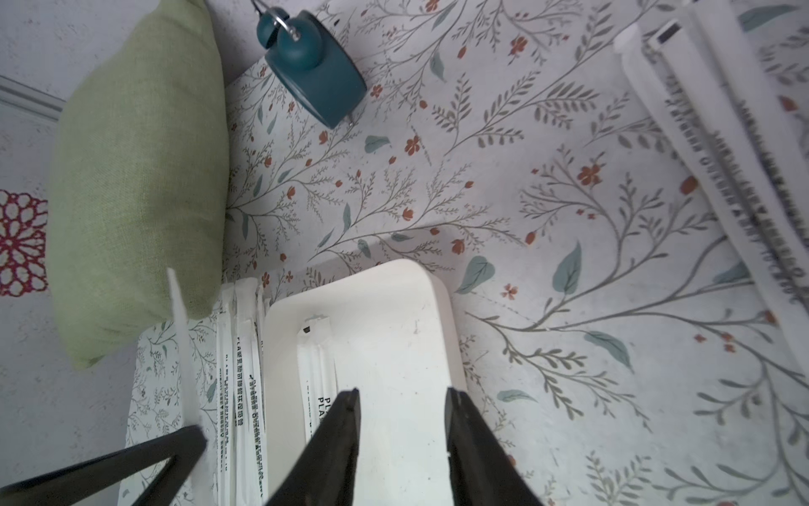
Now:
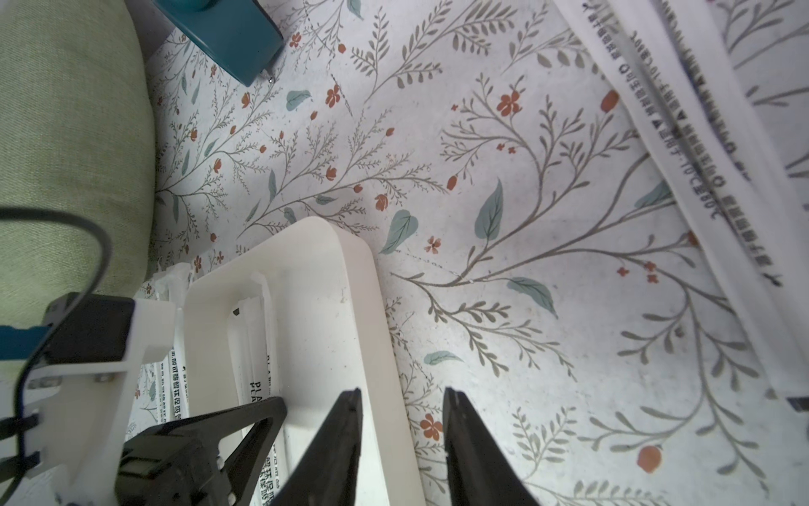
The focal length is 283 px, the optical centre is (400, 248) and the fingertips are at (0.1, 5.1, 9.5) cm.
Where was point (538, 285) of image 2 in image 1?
[615, 341]
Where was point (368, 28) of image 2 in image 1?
[450, 90]
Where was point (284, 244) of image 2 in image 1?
[370, 277]
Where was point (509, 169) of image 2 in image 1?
[588, 233]
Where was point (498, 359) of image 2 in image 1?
[573, 404]
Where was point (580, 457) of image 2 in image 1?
[655, 503]
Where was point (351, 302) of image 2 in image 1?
[437, 336]
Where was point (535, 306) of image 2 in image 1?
[611, 359]
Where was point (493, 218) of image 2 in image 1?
[571, 275]
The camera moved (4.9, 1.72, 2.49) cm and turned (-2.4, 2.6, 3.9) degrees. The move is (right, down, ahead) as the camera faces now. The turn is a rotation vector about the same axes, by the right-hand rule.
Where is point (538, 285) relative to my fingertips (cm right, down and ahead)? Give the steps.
Same point in image 1: (615, 341)
Lens distortion: small
With the camera's turn undone = (615, 341) rotated by (2.4, -2.6, -3.9) degrees = (598, 312)
Shift in x = 598 − 538 = 60 px
Pixels from centre = 598 − 400 = 198 px
Depth = (focal length × move right − pixels from centre × move ahead) / shift = (283 × 4.9 − 198 × 2.49) / 60 = (1386.7 − 493.02) / 60 = 893.68 / 60 = 14.9 cm
Right of the camera ≈ 7.3 cm
Down from the camera ≈ 1.8 cm
Offset = (right, down, depth) − fingertips = (7.3, 1.8, 14.9) − (0.1, 5.1, 9.5) = (7.2, -3.3, 5.4) cm
Between the fingers? no
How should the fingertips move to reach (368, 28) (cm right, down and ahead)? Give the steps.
Same point in image 1: (450, 90)
Lens distortion: small
With the camera's turn undone = (450, 90) rotated by (2.4, -2.6, -3.9) degrees = (427, 72)
Shift in x = 427 − 368 = 59 px
Pixels from centre = 427 − 400 = 27 px
Depth = (focal length × move right − pixels from centre × move ahead) / shift = (283 × 4.9 − 27 × 2.49) / 59 = (1386.7 − 67.23) / 59 = 1319.47 / 59 = 22.4 cm
Right of the camera ≈ -2.6 cm
Down from the camera ≈ -16.2 cm
Offset = (right, down, depth) − fingertips = (-2.6, -16.2, 22.4) − (0.1, 5.1, 9.5) = (-2.7, -21.3, 12.9) cm
Between the fingers? no
